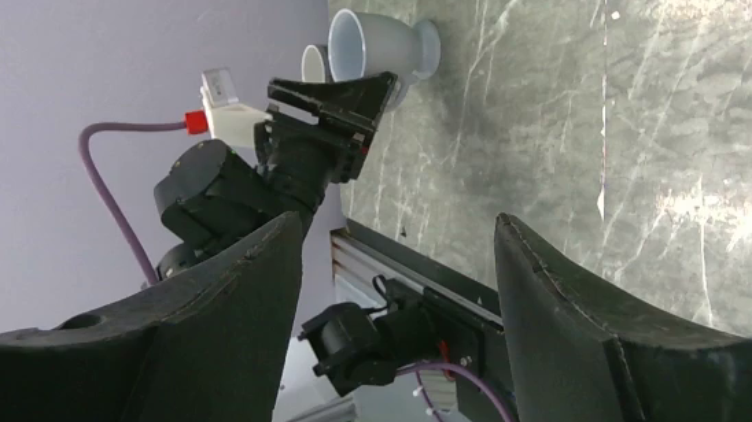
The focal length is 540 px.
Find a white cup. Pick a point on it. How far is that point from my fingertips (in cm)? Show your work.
Where the fingertips would meet: at (396, 225), depth ~ 14.9 cm
White cup: at (368, 44), depth ~ 51.7 cm
Forward = object depth - fingertip depth = 51.7 - 14.9 = 36.8 cm
Right of the fingertips ~ -4.0 cm
Down from the fingertips ~ -12.8 cm
Distance = sqrt(forward**2 + right**2 + down**2) = sqrt(36.8**2 + (-4.0)**2 + (-12.8)**2) = 39.2 cm
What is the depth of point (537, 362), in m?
0.094
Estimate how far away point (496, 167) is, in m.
0.518
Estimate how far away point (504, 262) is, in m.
0.127
